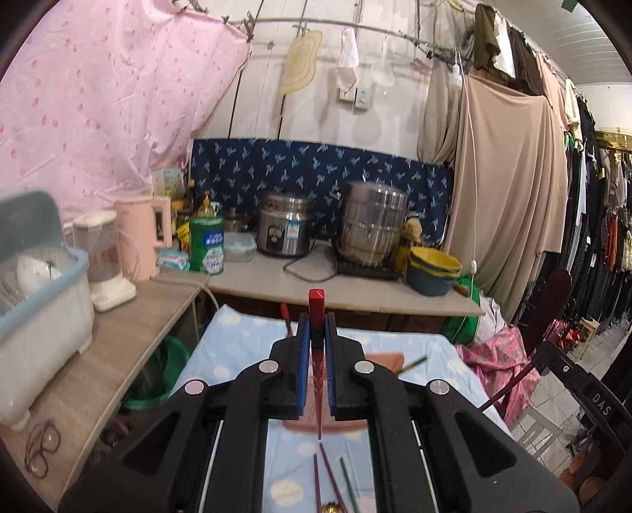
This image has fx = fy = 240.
**Does pixel (394, 213) lie farther from the camera than pixel (443, 431)? Reply YES or NO.**
YES

**Does pixel (222, 235) lie farther from the camera than pixel (378, 71)? Reply YES or NO.**
NO

**Does pixel (307, 459) lie farther from the camera than pixel (463, 259)? Reply YES or NO.**
NO

**Using depth, how far is pixel (378, 71) from pixel (394, 213) (centimeters)? A rough figure will do.**
76

**Guess how far pixel (331, 126) is from the lens. Give it in centimeters. A rough figure will do.**
120

